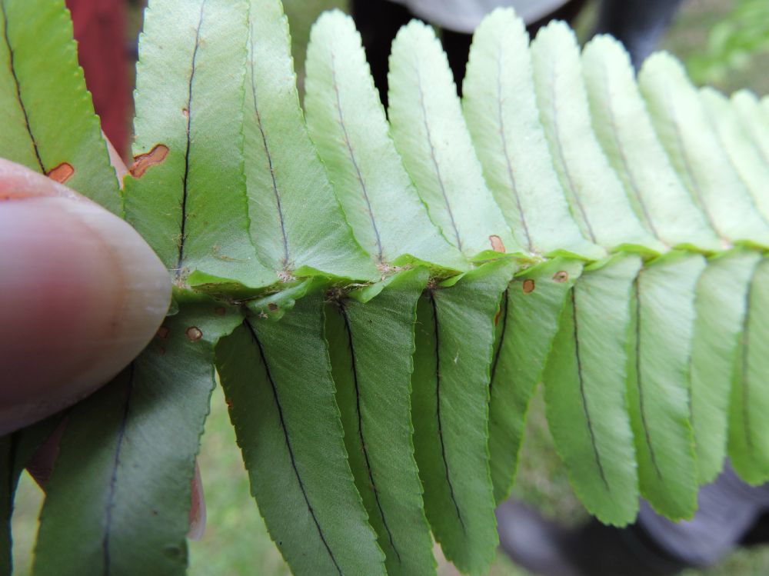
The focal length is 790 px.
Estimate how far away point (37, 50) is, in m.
0.060
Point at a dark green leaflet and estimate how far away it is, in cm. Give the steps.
Pixel: (596, 391)
Opposite edges: (594, 269), (603, 521)
Apparent span = √((603 - 594)² + (521 - 269)²) = 252 px
Actual span ≈ 2.5 cm
Distance = focal length · actual span / apparent span = 790 · 2.5 / 252 = 7.8 cm
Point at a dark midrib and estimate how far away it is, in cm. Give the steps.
Pixel: (360, 427)
Opposite edges: (341, 302), (399, 561)
Apparent span = √((399 - 341)² + (561 - 302)²) = 265 px
Actual span ≈ 2.3 cm
Distance = focal length · actual span / apparent span = 790 · 2.3 / 265 = 6.9 cm
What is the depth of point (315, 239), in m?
0.067
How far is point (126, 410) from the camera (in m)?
0.063
